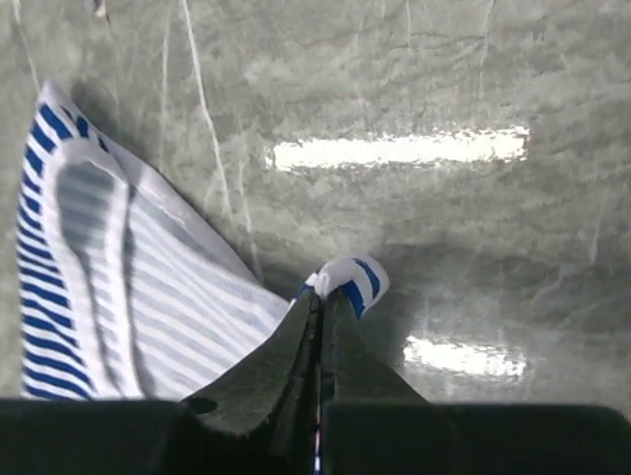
Distance of the spot at column 363, row 67 from the lens?
(A) 13.7 in
(B) 26.9 in
(C) 7.0 in
C
Distance of the spot at column 193, row 107 from the lens?
(A) 8.5 in
(B) 17.2 in
(C) 2.1 in
(D) 4.2 in
A
Distance of the spot at column 448, row 125 from the lens?
(A) 4.1 in
(B) 2.5 in
(C) 6.5 in
C
